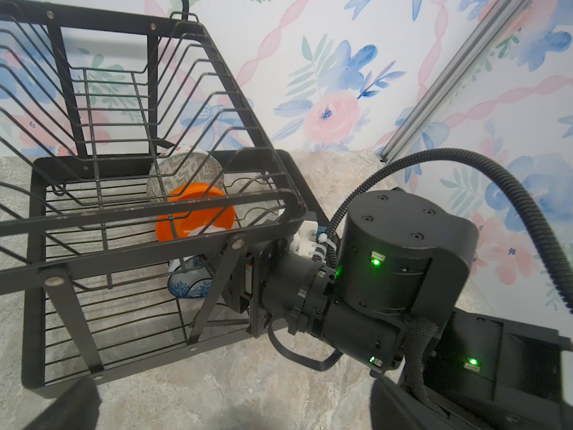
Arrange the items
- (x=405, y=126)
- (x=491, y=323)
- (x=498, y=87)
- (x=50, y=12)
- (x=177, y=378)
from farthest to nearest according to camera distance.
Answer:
(x=405, y=126), (x=498, y=87), (x=177, y=378), (x=50, y=12), (x=491, y=323)

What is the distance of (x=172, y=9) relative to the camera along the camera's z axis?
0.383 meters

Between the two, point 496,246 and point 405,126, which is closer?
point 496,246

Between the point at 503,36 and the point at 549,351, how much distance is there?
65.5 cm

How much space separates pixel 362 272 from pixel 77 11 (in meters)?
0.341

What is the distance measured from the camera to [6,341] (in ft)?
0.839

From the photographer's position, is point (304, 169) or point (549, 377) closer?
point (549, 377)

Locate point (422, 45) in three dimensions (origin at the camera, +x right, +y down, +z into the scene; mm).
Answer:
(256, -309, 633)

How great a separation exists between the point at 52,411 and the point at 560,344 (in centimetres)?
25.7

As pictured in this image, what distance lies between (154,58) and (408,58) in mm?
526

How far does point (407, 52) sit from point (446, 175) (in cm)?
27.8

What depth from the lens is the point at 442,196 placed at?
75.6 centimetres

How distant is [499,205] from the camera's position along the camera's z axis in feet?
2.179

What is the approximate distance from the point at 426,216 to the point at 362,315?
0.241ft

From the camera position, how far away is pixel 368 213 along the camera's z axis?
0.626 feet

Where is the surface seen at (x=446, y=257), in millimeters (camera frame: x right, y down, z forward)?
(83, 22, 169)

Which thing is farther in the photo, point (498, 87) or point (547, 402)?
point (498, 87)

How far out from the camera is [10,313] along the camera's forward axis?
0.271 meters

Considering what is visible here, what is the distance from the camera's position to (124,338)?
308mm

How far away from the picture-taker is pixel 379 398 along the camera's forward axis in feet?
0.304

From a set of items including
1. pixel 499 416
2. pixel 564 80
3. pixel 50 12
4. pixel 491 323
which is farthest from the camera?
pixel 564 80

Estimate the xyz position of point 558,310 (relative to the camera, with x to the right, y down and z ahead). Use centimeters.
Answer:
(47.8, 16.3, 59.9)

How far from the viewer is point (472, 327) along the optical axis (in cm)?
21.1
